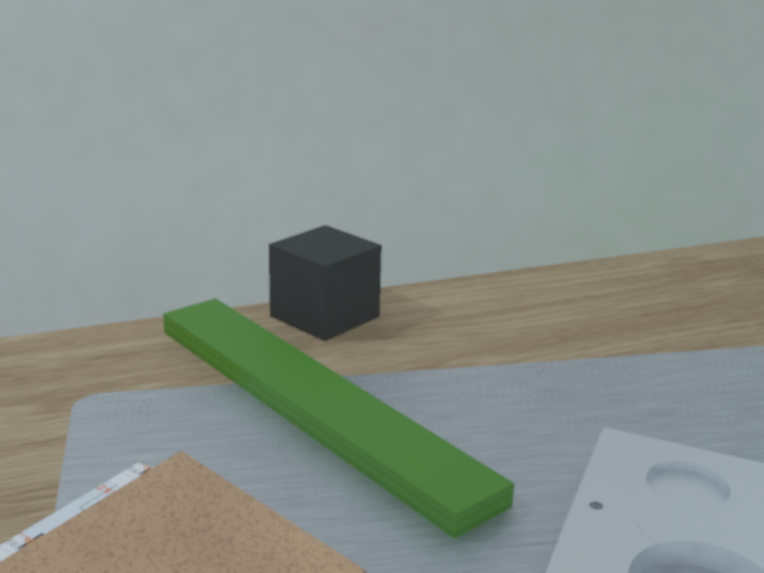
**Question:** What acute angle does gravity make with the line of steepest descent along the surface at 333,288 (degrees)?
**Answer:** 0

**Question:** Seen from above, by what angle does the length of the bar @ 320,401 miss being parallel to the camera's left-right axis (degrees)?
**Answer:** 50

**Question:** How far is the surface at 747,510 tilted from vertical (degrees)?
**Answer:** 90

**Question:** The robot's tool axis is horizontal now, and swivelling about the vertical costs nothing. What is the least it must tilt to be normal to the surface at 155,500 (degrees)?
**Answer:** 81

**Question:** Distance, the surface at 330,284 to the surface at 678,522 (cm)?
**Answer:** 20.1

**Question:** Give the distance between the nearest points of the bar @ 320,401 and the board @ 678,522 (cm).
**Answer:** 2.2

